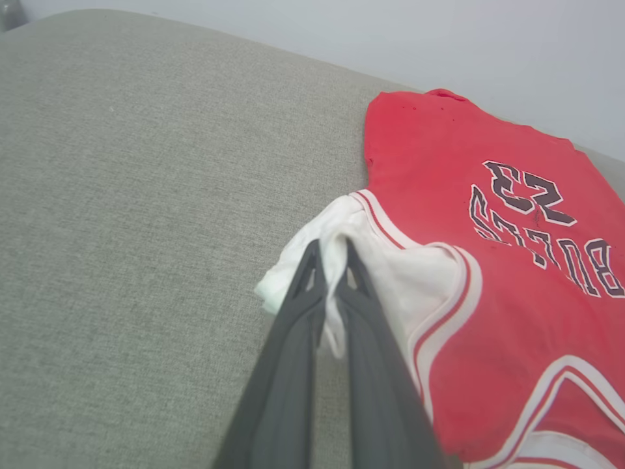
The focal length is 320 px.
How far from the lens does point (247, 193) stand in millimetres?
237

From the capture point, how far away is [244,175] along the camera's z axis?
0.814ft

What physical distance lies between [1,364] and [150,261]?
0.081 metres

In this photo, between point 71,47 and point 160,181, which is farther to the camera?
point 71,47

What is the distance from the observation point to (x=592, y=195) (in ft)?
1.081

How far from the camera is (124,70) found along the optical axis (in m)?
0.315

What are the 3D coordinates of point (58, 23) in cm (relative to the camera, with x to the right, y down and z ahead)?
(-29.8, -24.8, 37.8)

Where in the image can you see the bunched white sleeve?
(388, 267)

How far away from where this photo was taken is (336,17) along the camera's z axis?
0.554m

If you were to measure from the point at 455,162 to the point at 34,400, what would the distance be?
34.8 cm

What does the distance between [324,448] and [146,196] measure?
0.188 m

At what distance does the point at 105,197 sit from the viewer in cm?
21.8

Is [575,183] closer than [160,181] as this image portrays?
No

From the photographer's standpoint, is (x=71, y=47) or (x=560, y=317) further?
(x=71, y=47)

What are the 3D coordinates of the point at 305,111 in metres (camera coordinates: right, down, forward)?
(-0.008, -0.125, 0.322)

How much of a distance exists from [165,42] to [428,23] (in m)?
0.438

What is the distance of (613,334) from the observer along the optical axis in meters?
0.219

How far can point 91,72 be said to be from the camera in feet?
0.999
